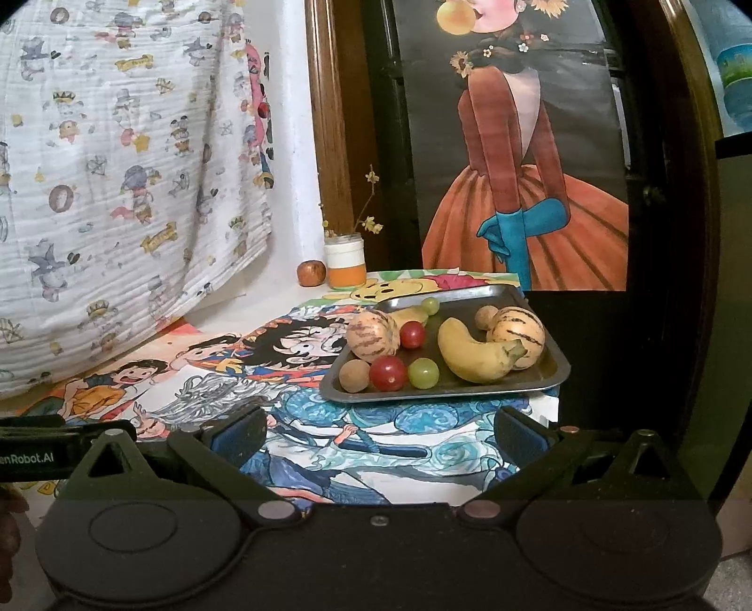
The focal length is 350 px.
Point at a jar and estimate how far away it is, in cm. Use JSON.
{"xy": [343, 251], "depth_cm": 69.2}
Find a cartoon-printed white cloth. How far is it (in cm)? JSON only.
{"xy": [137, 130], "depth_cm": 35.3}
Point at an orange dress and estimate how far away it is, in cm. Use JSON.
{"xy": [583, 255], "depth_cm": 82.8}
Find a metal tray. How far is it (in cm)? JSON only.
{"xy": [460, 304], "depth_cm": 48.7}
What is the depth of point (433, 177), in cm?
89.6
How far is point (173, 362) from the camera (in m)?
0.400
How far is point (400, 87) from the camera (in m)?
0.833
